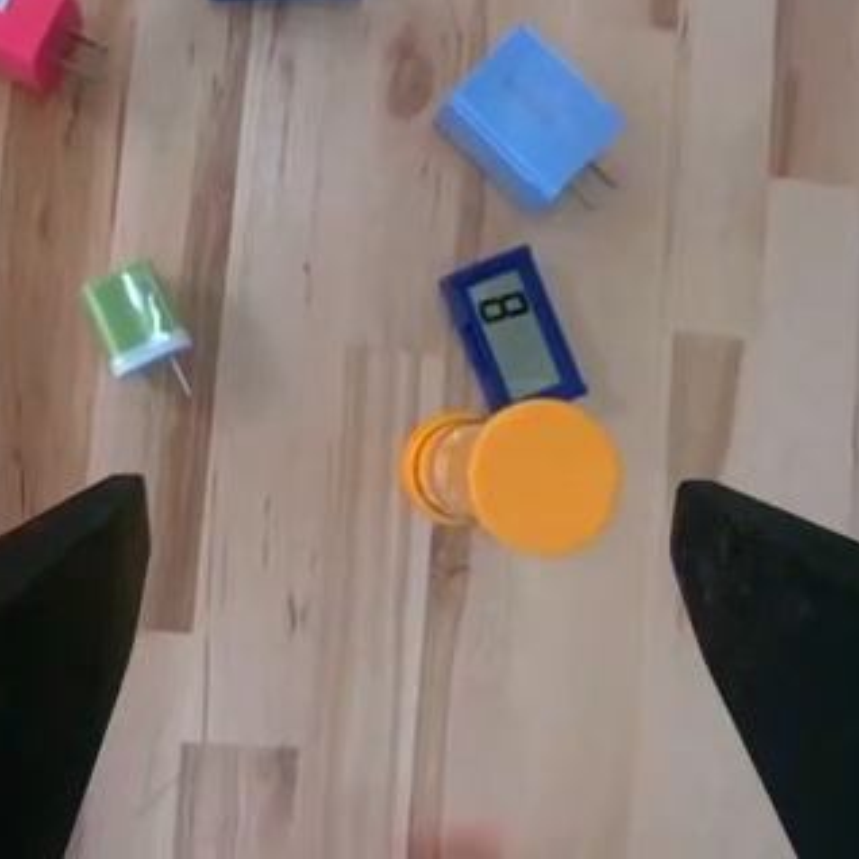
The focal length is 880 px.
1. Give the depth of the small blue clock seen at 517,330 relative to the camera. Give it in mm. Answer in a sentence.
The camera is separated from the small blue clock seen at 517,330 by 337 mm.
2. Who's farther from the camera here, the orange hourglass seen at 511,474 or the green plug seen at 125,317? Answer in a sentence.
In this photo, of the orange hourglass seen at 511,474 and the green plug seen at 125,317, the more distant one is the green plug.
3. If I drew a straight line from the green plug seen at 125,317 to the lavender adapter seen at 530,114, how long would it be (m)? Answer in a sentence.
Measured in 3D, the distance from the green plug seen at 125,317 to the lavender adapter seen at 530,114 is 0.166 m.
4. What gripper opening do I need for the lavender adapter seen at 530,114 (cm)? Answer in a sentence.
The lavender adapter seen at 530,114 has a width of 5.5 cm.
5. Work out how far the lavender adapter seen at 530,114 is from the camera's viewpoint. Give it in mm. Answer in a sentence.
Relative to the camera, the lavender adapter seen at 530,114 sits at a depth of 326 mm.
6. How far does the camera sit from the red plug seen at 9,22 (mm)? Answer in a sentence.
The red plug seen at 9,22 lies at roughly 299 mm from the camera.
